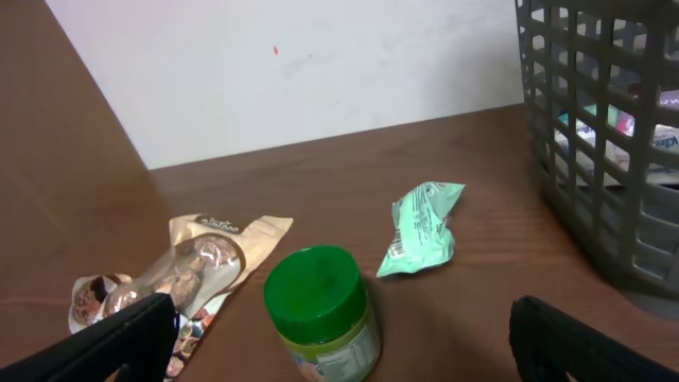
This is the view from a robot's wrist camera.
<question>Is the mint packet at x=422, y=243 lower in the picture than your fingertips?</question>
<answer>No</answer>
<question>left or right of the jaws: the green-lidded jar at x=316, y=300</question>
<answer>Left</answer>
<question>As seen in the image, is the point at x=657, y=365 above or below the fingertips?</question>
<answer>Below</answer>
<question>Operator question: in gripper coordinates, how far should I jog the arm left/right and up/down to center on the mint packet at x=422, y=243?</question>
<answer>6.9 cm right and 9.6 cm down</answer>
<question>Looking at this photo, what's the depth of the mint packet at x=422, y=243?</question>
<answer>29.3 cm</answer>
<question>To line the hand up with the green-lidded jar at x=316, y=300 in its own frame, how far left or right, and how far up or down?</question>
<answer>1.5 cm left and 8.3 cm down</answer>
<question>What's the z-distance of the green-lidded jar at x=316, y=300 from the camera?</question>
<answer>21.4 cm</answer>
